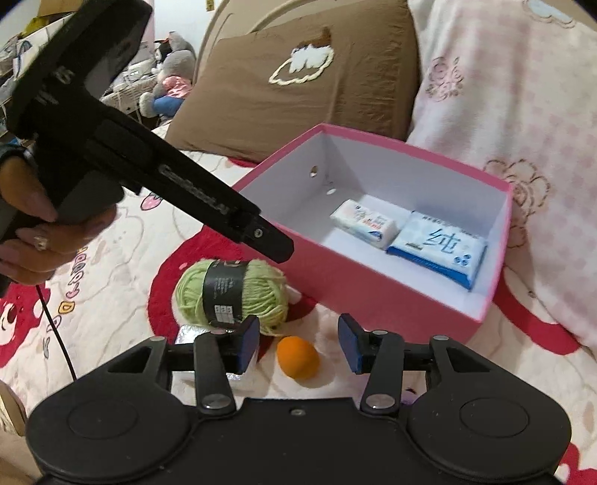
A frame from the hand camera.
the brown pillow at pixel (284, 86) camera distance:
0.442 m
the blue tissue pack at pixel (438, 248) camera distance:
0.312 m
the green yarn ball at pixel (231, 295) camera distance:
0.268 m
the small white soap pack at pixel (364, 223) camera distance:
0.359 m
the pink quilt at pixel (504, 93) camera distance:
0.220 m
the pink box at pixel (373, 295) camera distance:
0.230 m
